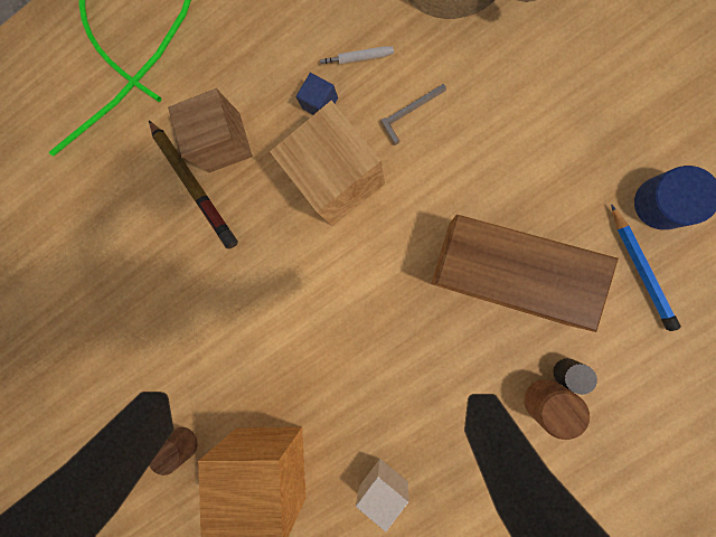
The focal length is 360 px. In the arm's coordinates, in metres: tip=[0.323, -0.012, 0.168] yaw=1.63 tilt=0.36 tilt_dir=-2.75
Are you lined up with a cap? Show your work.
Cap: at (575, 376)
Going straight down, the gripper lands at: (369, 334)
Gap right in the image ≈ 0.126 m
Gap up in the image ≈ -0.020 m
Image right, in the arm's axes = (cos(yaw), sin(yaw)) = (cos(1.63), sin(1.63)) = (-0.059, 0.998)
Image up, in the arm's axes = (-sin(yaw), cos(yaw)) = (-0.998, -0.059)
Move = gap right × image right + gap up × image up = 0.126 × (-0.059, 0.998) + (-0.020) × (-0.998, -0.059) = (0.013, 0.127) m
Goal = tip + move = (0.323, -0.012) + (0.013, 0.127) = (0.336, 0.115) m
Distance to move = √(0.013² + 0.127²) = 0.128 m
Lined up (within 0.02 m)? 0.128 ≥ 0.02, so no
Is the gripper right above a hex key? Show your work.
Hex key: at (406, 111)
Going straight down, the gripper lands at: (369, 334)
Gap right in the image ≈ 0.026 m
Gap up in the image ≈ 0.155 m
Image right, in the arm's axes = (cos(yaw), sin(yaw)) = (cos(1.63), sin(1.63)) = (-0.059, 0.998)
Image up, in the arm's axes = (-sin(yaw), cos(yaw)) = (-0.998, -0.059)
Move = gap right × image right + gap up × image up = 0.026 × (-0.059, 0.998) + 0.155 × (-0.998, -0.059) = (-0.156, 0.017) m
Goal = tip + move = (0.323, -0.012) + (-0.156, 0.017) = (0.167, 0.005) m
Distance to move = √((-0.156)² + 0.017²) = 0.157 m
Lined up (within 0.02 m)? 0.157 ≥ 0.02, so no
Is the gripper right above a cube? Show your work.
Cube: at (253, 483)
Going straight down, the gripper lands at: (369, 334)
Gap right in the image ≈ -0.063 m
Gap up in the image ≈ -0.079 m
Image right, in the arm's axes = (cos(yaw), sin(yaw)) = (cos(1.63), sin(1.63)) = (-0.059, 0.998)
Image up, in the arm's axes = (-sin(yaw), cos(yaw)) = (-0.998, -0.059)
Move = gap right × image right + gap up × image up = -0.063 × (-0.059, 0.998) + (-0.079) × (-0.998, -0.059) = (0.083, -0.058) m
Goal = tip + move = (0.323, -0.012) + (0.083, -0.058) = (0.406, -0.070) m
Distance to move = √(0.083² + (-0.058)²) = 0.101 m
Lined up (within 0.02 m)? 0.101 ≥ 0.02, so no
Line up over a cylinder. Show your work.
Cylinder: at (556, 410)
Going straight down, the gripper lands at: (369, 334)
Gap right in the image ≈ 0.110 m
Gap up in the image ≈ -0.038 m
Image right, in the arm's axes = (cos(yaw), sin(yaw)) = (cos(1.63), sin(1.63)) = (-0.059, 0.998)
Image up, in the arm's axes = (-sin(yaw), cos(yaw)) = (-0.998, -0.059)
Move = gap right × image right + gap up × image up = 0.110 × (-0.059, 0.998) + (-0.038) × (-0.998, -0.059) = (0.031, 0.112) m
Goal = tip + move = (0.323, -0.012) + (0.031, 0.112) = (0.354, 0.100) m
Distance to move = √(0.031² + 0.112²) = 0.116 m
Lined up before the move (within 0.02 m)? 0.116 ≥ 0.02, so no
